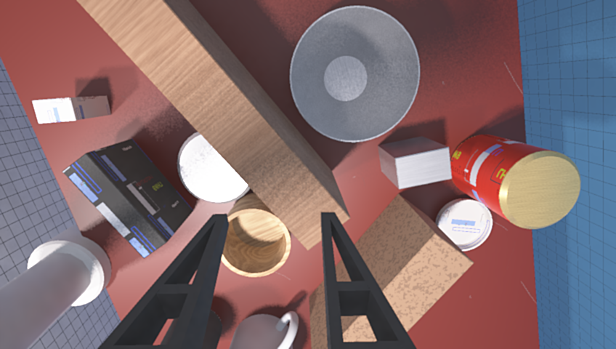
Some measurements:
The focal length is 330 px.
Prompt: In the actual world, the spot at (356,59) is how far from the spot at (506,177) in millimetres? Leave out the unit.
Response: 192

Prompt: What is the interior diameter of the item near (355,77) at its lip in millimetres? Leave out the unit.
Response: 119

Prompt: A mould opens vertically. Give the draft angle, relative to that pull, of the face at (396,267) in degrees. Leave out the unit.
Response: 0

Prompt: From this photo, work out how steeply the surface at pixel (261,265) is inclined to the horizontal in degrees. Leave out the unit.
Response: 89

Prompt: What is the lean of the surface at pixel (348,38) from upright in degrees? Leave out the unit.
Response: 33

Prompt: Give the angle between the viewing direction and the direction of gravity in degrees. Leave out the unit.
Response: 15

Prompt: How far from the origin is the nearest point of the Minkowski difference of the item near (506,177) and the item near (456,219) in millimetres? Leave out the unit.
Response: 5

